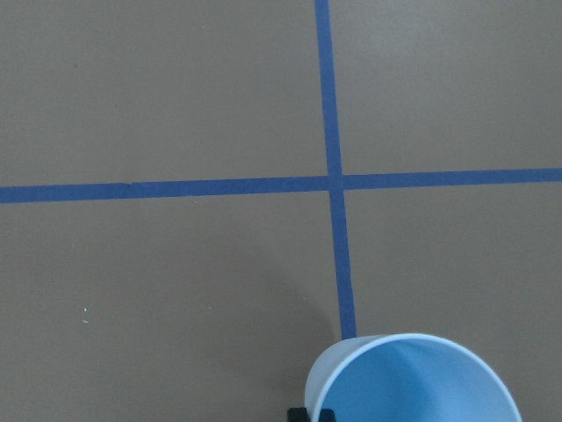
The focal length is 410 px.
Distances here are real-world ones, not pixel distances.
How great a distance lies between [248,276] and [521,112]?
0.759ft

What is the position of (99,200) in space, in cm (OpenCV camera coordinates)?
(-11.3, -0.8, 25.4)

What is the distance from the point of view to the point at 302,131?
10.86 inches

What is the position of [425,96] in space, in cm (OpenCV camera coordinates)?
(10.3, -8.3, 29.0)

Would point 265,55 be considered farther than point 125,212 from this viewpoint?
Yes

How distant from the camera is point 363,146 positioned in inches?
11.02

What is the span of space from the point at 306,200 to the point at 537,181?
17.0 centimetres

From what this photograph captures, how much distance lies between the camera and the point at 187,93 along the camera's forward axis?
0.269m

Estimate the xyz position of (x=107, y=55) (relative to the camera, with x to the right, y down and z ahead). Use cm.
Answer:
(-11.3, -10.2, 26.6)

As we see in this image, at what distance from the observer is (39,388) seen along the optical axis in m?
0.236

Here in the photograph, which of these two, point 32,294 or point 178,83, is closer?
point 32,294

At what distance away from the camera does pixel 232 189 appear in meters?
0.265

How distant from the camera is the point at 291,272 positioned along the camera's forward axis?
0.263 meters

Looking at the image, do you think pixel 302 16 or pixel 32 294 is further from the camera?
pixel 302 16

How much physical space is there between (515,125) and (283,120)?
17.1cm

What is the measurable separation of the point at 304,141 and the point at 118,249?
138 mm

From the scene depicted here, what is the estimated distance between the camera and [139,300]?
249 millimetres

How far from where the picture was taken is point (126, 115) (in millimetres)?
262

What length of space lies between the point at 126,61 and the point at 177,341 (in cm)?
18.2

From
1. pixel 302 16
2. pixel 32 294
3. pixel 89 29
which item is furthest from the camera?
pixel 302 16

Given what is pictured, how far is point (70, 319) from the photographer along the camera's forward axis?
24.3cm

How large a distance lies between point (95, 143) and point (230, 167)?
86 millimetres

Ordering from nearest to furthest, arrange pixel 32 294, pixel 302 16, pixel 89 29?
pixel 32 294
pixel 89 29
pixel 302 16
